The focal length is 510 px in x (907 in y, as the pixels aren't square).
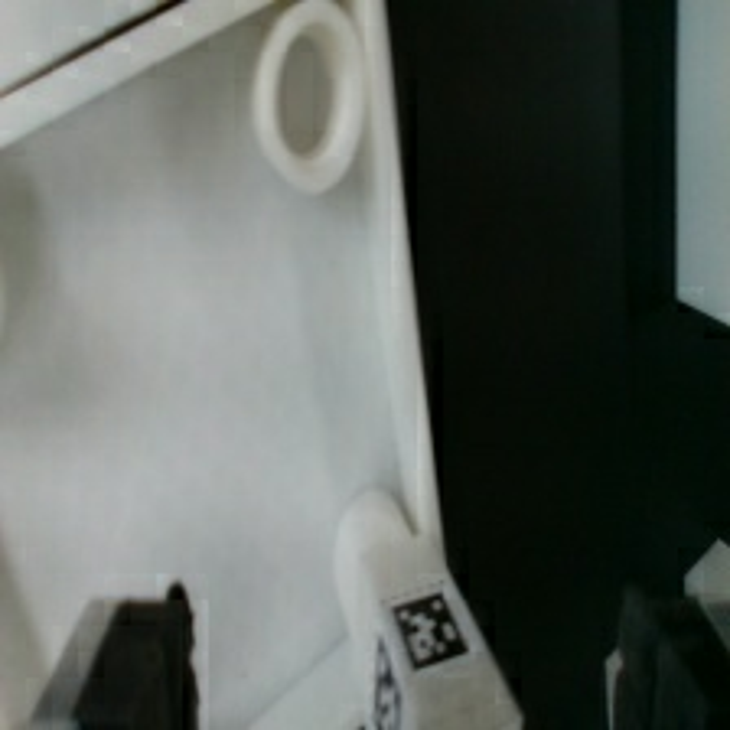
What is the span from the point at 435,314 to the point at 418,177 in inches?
1.40

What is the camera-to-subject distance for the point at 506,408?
0.831 feet

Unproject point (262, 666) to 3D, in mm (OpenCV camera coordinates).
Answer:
(-47, 75, 225)

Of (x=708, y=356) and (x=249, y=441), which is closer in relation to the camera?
(x=249, y=441)

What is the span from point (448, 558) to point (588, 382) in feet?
0.300

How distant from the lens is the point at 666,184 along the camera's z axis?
0.267 metres

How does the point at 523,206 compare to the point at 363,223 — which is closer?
the point at 363,223

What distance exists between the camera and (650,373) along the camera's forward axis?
0.940 feet

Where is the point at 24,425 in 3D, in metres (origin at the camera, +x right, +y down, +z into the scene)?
(-0.116, 0.012, 0.173)

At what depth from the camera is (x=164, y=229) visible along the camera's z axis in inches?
7.05

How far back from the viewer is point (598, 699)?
319 mm

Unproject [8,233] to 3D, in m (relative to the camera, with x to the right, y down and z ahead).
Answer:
(-0.114, -0.022, 0.162)

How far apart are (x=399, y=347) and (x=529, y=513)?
0.102m

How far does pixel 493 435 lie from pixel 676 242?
4.72 inches

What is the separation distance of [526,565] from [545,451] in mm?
37

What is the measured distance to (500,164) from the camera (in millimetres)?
228

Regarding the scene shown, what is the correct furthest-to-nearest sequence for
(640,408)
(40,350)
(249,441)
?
(640,408), (249,441), (40,350)

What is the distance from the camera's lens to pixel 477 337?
239 mm

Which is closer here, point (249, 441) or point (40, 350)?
point (40, 350)

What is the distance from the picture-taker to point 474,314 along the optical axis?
23.7 cm

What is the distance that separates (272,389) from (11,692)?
0.112 meters

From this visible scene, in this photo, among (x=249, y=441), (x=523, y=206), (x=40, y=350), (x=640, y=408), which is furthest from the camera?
(x=640, y=408)

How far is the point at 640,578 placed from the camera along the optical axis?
12.39 inches
